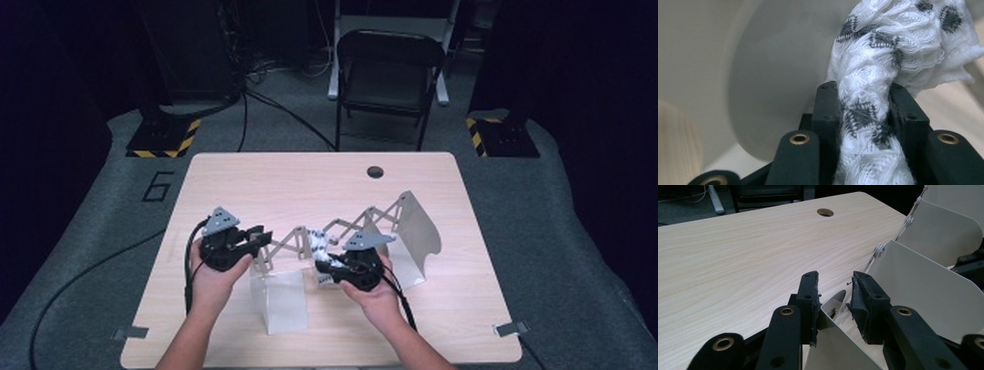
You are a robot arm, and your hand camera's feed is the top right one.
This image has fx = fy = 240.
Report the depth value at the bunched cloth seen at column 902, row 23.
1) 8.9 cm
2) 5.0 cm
1
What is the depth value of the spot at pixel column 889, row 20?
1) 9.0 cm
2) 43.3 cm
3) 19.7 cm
1
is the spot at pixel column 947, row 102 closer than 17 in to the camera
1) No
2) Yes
2
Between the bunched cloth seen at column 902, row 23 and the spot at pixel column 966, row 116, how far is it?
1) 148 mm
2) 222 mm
1
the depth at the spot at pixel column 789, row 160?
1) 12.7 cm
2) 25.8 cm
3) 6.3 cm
3
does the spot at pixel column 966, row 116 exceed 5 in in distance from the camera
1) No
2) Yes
2
